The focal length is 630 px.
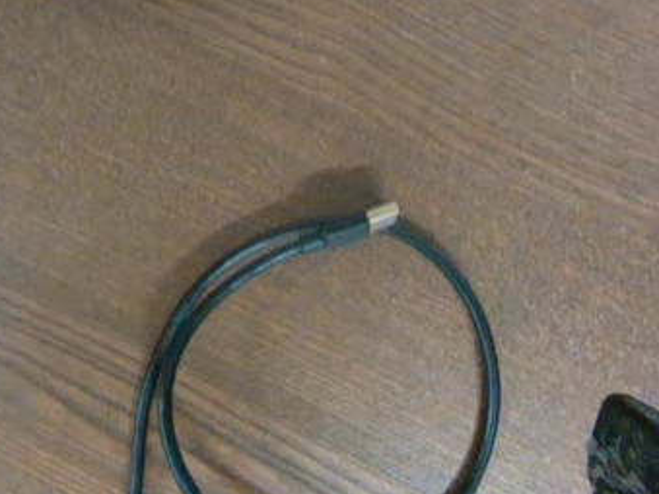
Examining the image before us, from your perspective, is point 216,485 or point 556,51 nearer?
point 216,485

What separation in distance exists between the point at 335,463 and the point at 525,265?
0.112m

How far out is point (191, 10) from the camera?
264mm

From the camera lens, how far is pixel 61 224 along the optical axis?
0.837 ft

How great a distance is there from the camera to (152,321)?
25.6 cm

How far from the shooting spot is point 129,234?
25.7 centimetres

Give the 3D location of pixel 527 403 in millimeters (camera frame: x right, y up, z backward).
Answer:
(79, -63, -266)

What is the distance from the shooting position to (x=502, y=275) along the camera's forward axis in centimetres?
26.8

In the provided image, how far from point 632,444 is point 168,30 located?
238 mm

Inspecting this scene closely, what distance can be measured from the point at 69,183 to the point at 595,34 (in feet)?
0.772

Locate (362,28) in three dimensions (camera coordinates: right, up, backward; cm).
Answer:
(1.4, 9.5, -26.9)

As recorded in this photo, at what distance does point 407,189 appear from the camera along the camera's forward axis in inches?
10.51

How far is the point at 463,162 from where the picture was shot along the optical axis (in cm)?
26.9

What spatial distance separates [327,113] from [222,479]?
0.510 feet

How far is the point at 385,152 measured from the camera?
267 mm

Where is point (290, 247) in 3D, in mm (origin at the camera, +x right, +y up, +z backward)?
(-16, 0, -257)

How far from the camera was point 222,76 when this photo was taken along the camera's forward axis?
0.865ft

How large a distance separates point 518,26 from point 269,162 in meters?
0.123

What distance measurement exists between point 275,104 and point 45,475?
17.8 cm
